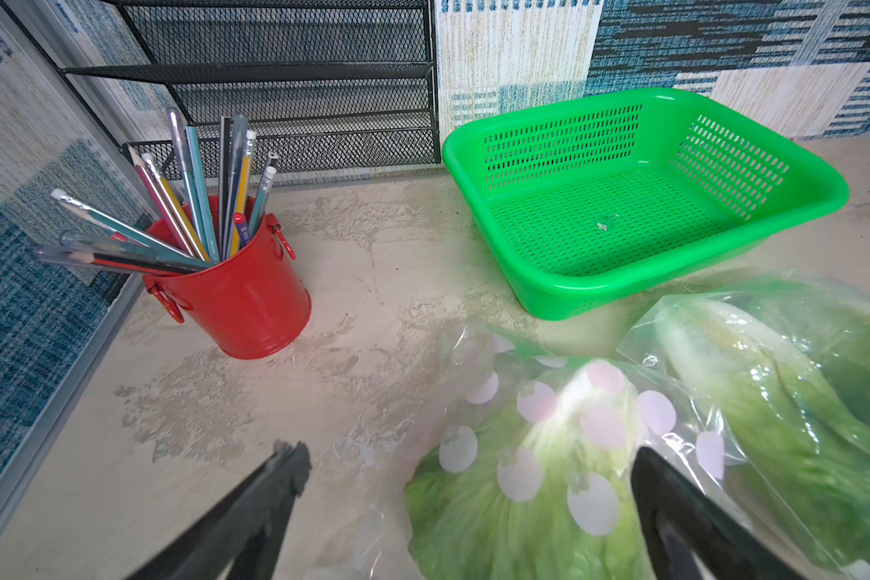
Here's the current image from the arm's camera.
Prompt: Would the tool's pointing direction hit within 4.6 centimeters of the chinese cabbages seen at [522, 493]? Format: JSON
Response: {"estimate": false}

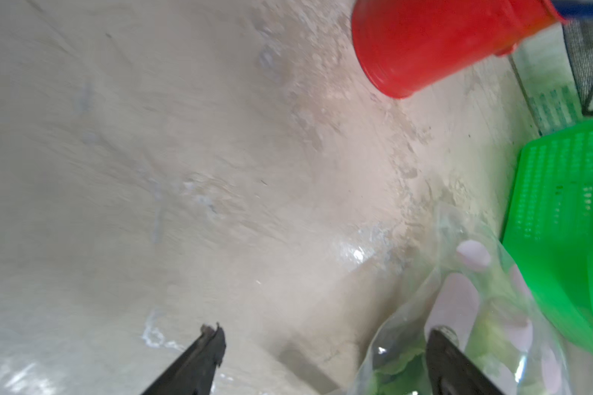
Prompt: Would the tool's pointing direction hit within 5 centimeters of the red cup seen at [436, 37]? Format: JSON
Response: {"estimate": false}

